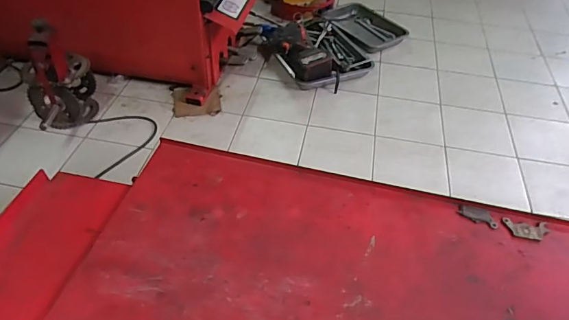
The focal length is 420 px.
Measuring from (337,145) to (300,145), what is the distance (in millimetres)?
104

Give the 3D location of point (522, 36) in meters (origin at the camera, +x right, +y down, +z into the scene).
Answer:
(0.888, -0.460, 1.578)

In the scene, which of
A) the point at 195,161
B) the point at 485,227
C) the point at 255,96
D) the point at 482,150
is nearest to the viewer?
the point at 485,227

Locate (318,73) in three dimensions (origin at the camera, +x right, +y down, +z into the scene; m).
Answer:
(0.104, -0.263, 1.291)

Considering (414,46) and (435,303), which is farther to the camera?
(414,46)

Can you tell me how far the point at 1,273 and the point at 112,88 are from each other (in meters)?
0.755

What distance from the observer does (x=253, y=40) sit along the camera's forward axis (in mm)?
1495

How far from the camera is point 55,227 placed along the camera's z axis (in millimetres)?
733

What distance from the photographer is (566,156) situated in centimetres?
116.1

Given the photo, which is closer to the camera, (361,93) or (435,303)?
(435,303)

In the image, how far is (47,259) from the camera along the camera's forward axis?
68.7cm

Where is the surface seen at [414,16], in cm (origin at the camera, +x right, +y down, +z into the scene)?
(51.6, -57.1, 167.7)

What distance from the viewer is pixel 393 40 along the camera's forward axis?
4.997 feet

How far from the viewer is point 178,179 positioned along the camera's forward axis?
823 millimetres

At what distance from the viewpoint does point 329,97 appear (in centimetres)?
131.1

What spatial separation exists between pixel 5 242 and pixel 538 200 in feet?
3.807

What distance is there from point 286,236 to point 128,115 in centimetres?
72.0

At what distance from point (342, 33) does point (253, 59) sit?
360mm

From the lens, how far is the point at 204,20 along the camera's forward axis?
1.130m

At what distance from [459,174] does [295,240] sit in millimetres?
568

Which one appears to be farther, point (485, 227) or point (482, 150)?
point (482, 150)

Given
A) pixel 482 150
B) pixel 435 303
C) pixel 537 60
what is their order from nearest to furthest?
pixel 435 303, pixel 482 150, pixel 537 60

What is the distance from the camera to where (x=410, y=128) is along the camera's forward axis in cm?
123.1
